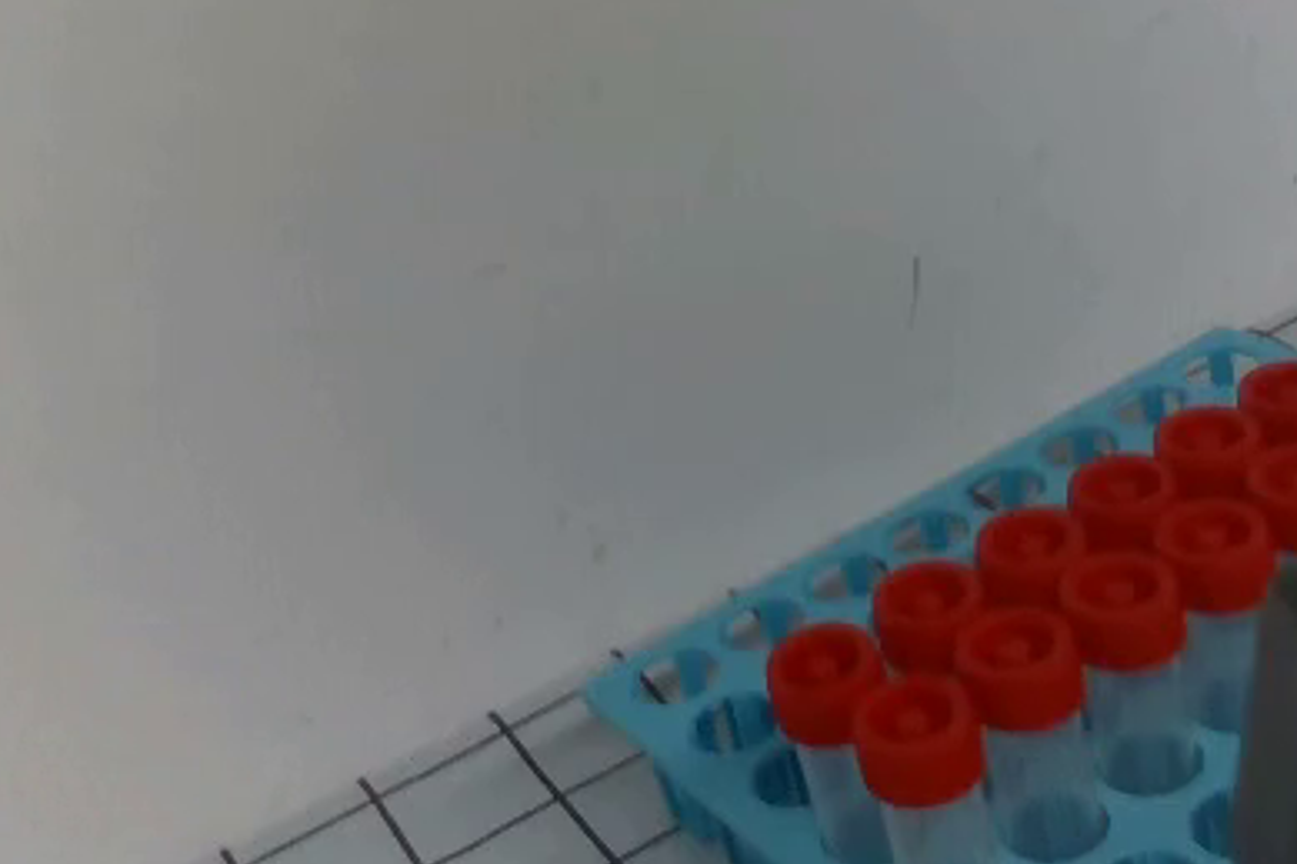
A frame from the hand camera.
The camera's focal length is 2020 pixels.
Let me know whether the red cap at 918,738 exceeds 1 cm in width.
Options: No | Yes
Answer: Yes
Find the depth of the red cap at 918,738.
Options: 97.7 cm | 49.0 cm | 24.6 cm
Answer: 49.0 cm
